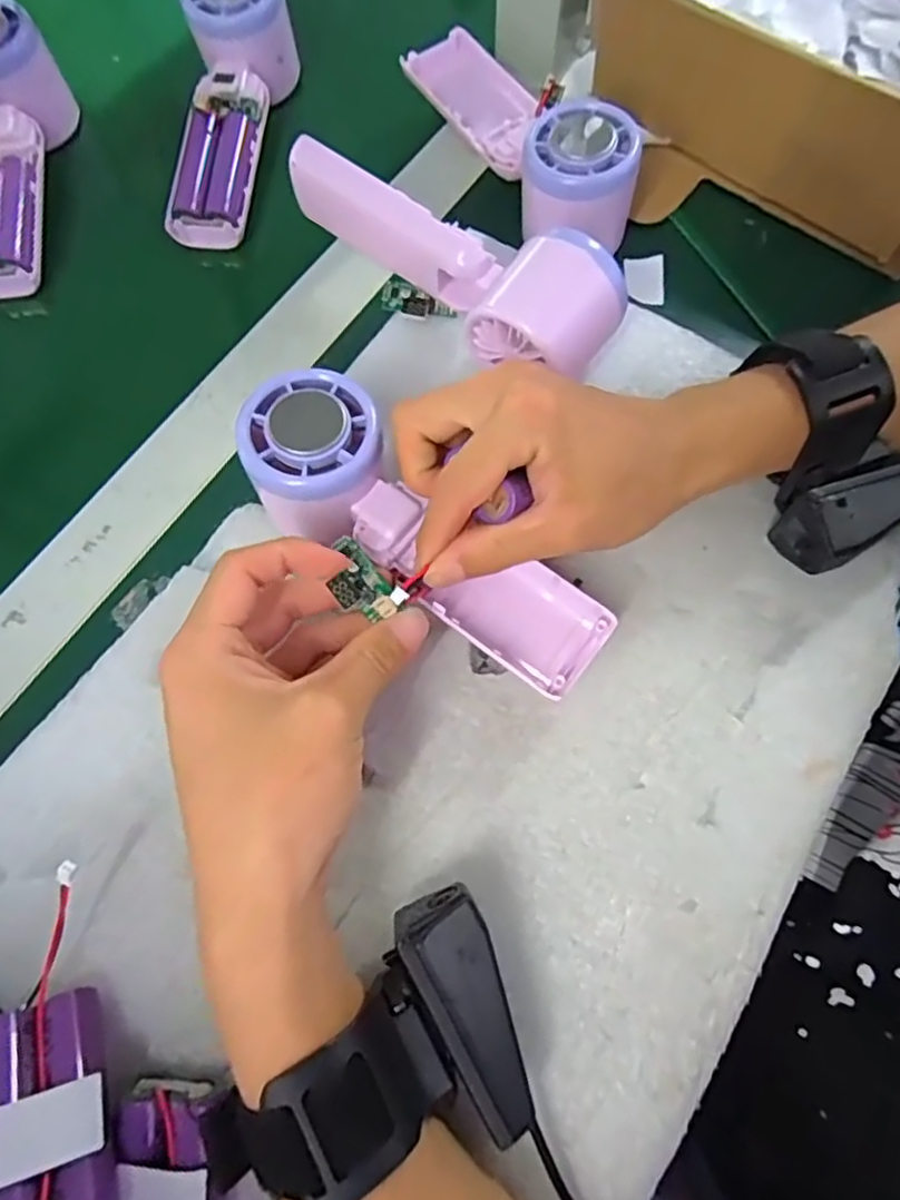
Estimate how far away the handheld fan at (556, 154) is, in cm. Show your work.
Opposite edges: (455, 27), (616, 251)
Actual size ~ 14.6 cm
Size in pixels = sqrt((616 - 455)**2 + (251 - 27)**2) = 276 px
Focal length ~ 680 px
Depth = focal length * actual size / size in pixels = 680 * 14.6 / 276 = 36.0 cm
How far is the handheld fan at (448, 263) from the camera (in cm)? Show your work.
Opposite edges: (292, 189), (626, 306)
Actual size ~ 16.6 cm
Size in pixels = sqrt((626 - 292)**2 + (306 - 189)**2) = 354 px
Depth = focal length * actual size / size in pixels = 680 * 16.6 / 354 = 31.9 cm
